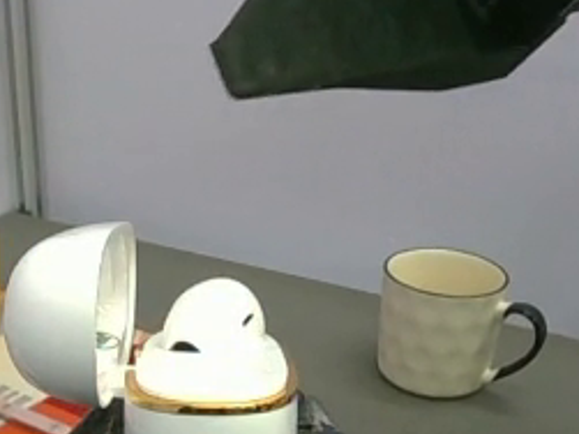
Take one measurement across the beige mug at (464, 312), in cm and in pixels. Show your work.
True span: about 10.9 cm
Edges: (459, 394), (468, 251)
Apparent span = sqrt((468 - 459)^2 + (394 - 251)^2) = 143 px
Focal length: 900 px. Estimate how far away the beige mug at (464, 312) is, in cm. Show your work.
Depth = focal length * true span / apparent span = 900 * 10.9 / 143 = 68.6 cm
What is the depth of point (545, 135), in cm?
76.3
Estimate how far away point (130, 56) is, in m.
0.937
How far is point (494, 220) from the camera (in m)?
0.812
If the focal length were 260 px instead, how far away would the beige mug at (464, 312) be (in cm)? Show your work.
Depth = focal length * true span / apparent span = 260 * 10.9 / 143 = 19.8 cm
